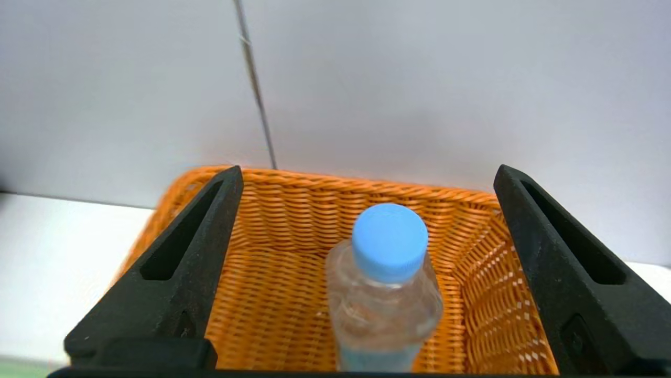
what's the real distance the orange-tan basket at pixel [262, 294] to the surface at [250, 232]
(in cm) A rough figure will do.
The straight-line distance between the orange-tan basket at pixel [262, 294] and the surface at [250, 232] is 6cm.
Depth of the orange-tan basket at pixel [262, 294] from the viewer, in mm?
The orange-tan basket at pixel [262, 294] sits 310mm from the camera.
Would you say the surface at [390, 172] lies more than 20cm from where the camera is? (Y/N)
Y
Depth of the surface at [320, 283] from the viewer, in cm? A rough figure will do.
The camera is separated from the surface at [320, 283] by 32cm.
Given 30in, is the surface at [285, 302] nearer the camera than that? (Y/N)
Y
